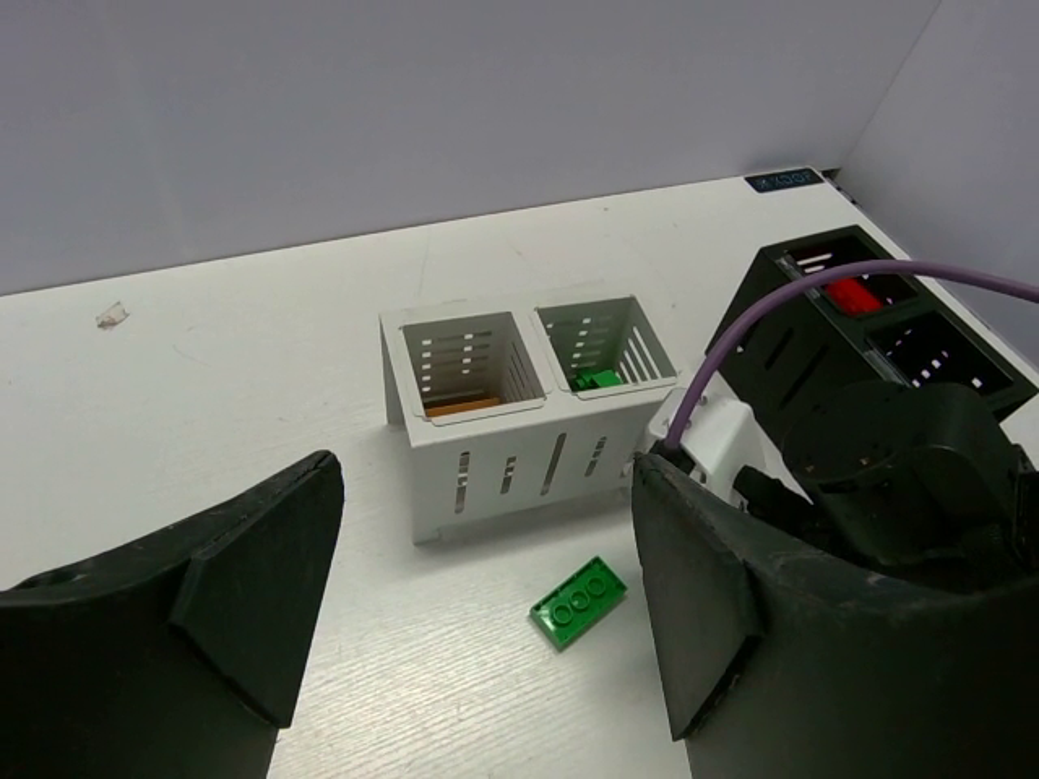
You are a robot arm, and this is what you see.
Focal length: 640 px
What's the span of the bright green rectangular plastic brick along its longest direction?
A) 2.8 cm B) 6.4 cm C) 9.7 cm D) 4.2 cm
B
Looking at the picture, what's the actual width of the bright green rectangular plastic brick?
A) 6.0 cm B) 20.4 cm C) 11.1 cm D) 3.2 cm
D
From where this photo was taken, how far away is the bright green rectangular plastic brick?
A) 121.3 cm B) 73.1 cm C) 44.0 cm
C
